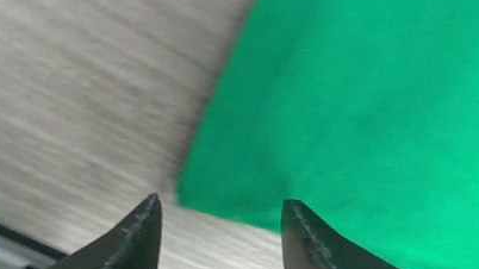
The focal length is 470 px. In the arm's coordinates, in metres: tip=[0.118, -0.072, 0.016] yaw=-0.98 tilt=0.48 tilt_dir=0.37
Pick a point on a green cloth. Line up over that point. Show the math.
Green cloth: at (417, 86)
Where the gripper would land: (221, 197)
Gap right in the picture ≈ 0.063 m
Gap up in the picture ≈ 0.038 m
Picture right, in the arm's axes = (cos(yaw), sin(yaw)) = (cos(-0.98), sin(-0.98)) = (0.557, -0.830)
Picture up, in the arm's axes = (-sin(yaw), cos(yaw)) = (0.830, 0.557)
Move = gap right · picture right + gap up · picture up = 0.063 · (0.557, -0.830) + 0.038 · (0.830, 0.557) = (0.067, -0.031) m
New position = tip + move = (0.118, -0.072) + (0.067, -0.031) = (0.185, -0.103) m
Length of the move = √(0.067² + (-0.031)²) = 0.074 m
Lined up before the move (within 0.02 m)? 0.074 ≥ 0.02, so no
